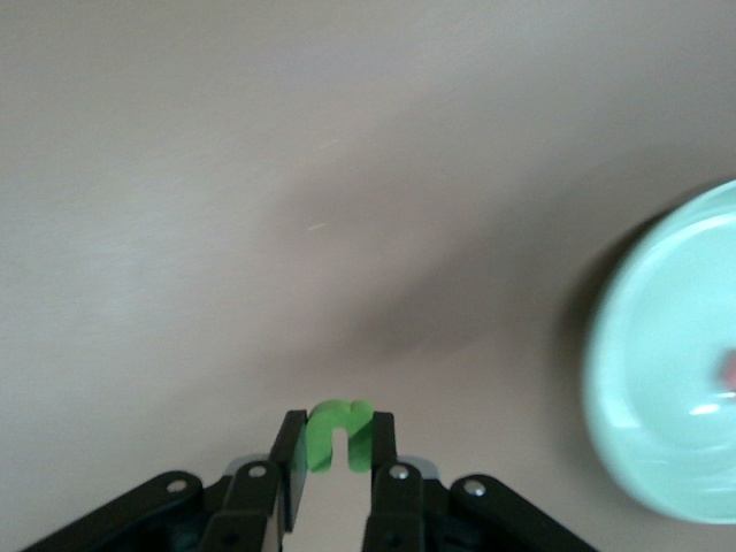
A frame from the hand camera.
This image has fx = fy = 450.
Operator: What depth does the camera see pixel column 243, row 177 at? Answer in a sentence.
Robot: The photo places pixel column 243, row 177 at a depth of 213 mm.
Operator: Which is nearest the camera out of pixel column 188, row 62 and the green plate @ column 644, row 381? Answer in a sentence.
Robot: Comparing pixel column 188, row 62 and the green plate @ column 644, row 381, the smaller distance from the camera belongs to pixel column 188, row 62.
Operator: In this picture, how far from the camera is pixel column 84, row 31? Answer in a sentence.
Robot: The camera is separated from pixel column 84, row 31 by 195 mm.
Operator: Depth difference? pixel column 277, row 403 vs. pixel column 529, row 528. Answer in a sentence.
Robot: Pixel column 277, row 403 is more remote from the camera than pixel column 529, row 528 by 137 mm.
